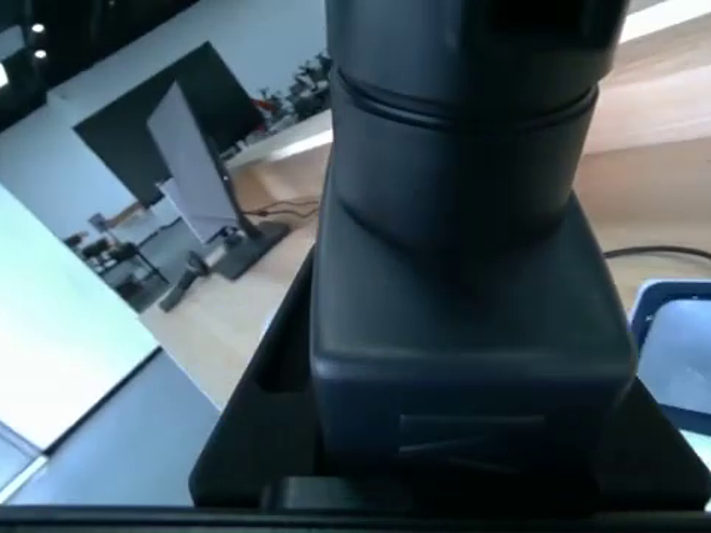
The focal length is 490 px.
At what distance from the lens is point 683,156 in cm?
46.0

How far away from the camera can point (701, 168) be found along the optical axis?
0.432 m

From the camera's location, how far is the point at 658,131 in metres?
0.489

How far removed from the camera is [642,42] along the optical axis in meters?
0.449

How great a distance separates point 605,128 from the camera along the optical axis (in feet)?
1.746

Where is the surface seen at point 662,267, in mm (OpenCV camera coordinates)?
(245, 1, 371)

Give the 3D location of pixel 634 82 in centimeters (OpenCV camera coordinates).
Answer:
(28.6, -18.9, 47.7)

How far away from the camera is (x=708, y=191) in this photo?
0.403m

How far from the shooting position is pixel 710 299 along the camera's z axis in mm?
249

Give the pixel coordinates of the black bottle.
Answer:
[465,295]

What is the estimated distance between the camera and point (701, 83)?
43.2 centimetres

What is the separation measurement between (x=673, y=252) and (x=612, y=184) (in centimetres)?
14.7
